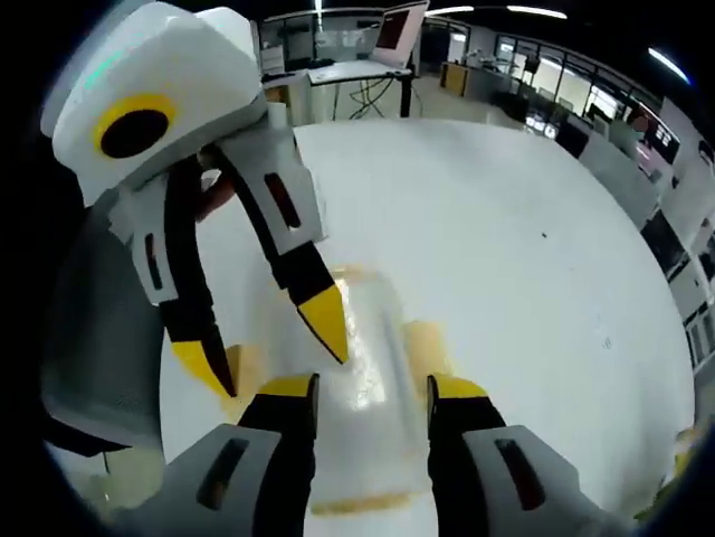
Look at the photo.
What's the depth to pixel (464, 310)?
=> 245 mm
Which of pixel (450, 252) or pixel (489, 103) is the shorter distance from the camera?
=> Pixel (450, 252)
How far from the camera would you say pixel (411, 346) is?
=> 225 mm
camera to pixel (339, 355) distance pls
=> 118 mm
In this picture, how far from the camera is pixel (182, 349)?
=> 89 mm
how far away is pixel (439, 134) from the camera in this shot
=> 515 mm
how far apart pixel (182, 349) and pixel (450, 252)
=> 293 mm
